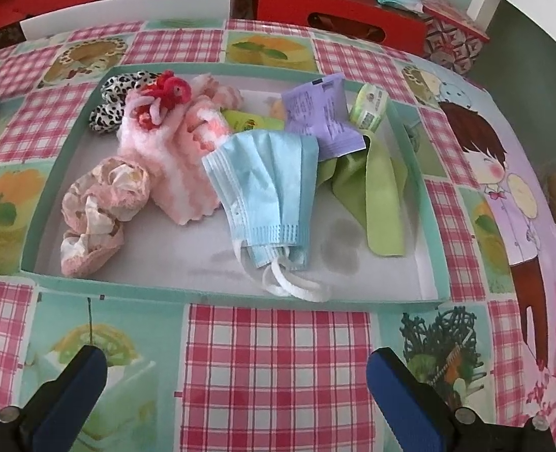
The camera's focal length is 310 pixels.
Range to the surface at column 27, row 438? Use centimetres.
Maybe 4.2 cm.
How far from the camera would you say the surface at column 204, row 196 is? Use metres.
That's 0.213 m.
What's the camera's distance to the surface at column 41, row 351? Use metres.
It's roughly 0.152 m from the lens.
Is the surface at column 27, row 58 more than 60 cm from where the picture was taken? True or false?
False.
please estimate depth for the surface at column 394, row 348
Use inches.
About 7.7 in.
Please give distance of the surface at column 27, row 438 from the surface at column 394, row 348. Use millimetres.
Roughly 211 mm.
